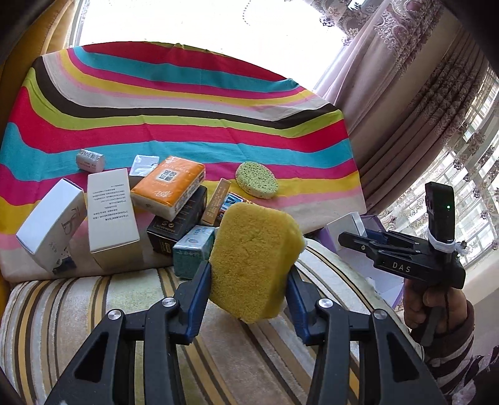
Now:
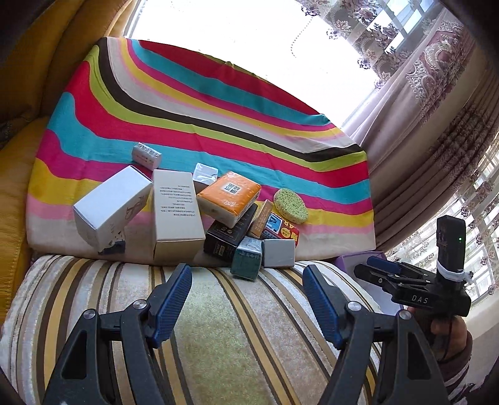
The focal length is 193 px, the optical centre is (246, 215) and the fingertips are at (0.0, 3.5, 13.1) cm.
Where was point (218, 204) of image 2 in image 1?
[150, 197]
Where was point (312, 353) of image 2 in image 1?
[272, 370]
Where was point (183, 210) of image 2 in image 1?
[116, 212]
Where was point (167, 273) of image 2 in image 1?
[112, 284]
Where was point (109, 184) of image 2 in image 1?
[44, 203]
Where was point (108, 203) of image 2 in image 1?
[44, 224]
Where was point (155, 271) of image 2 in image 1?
[102, 283]
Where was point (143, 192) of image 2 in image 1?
[76, 202]
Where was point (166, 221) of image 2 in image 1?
[98, 228]
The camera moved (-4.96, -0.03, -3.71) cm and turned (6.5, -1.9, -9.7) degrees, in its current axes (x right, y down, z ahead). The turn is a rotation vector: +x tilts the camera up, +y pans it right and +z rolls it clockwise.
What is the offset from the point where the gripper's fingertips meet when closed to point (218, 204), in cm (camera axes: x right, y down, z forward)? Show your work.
Match in image 1: (150, 197)
Lens distortion: too large to triangulate
Estimated depth ≈ 20.0 cm
Right of the camera = (x − centre x) × depth ÷ focal length = (218 − 246) × 20.0 ÷ 193 = -2.9 cm
Down from the camera = (y − centre y) × depth ÷ focal length = (204 − 215) × 20.0 ÷ 193 = -1.1 cm
From the fingertips = (right, down, depth) − fingertips = (-2.9, -1.1, 20.0) − (0.0, 3.5, 13.1) = (-2.9, -4.6, 6.9) cm
Between the fingers? no
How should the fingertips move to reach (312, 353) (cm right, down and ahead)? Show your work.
Match in image 1: (272, 370)
Lens distortion: too large to triangulate
Estimated depth ≈ 11.6 cm
Right of the camera ≈ 5.2 cm
Down from the camera ≈ 10.8 cm
From the fingertips = (right, down, depth) − fingertips = (5.2, 10.8, 11.6) − (0.0, 3.5, 13.1) = (5.2, 7.3, -1.5) cm
Between the fingers? no
